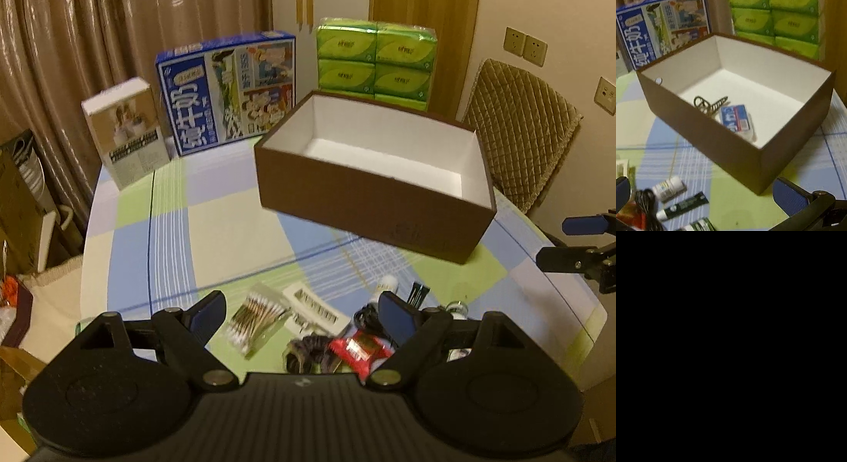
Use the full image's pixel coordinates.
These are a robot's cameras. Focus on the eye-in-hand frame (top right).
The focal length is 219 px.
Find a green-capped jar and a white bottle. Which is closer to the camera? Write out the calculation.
Green-capped jar: at (699, 228), depth ≈ 27.2 cm
White bottle: at (669, 187), depth ≈ 34.3 cm
Comparison: 27.2 < 34.3
Closer: green-capped jar
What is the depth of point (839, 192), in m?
0.294
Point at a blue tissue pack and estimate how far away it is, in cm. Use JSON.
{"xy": [736, 119], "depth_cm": 41.7}
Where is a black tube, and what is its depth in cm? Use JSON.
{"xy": [683, 206], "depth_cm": 32.8}
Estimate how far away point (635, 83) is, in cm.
66.4
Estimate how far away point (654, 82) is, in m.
0.404
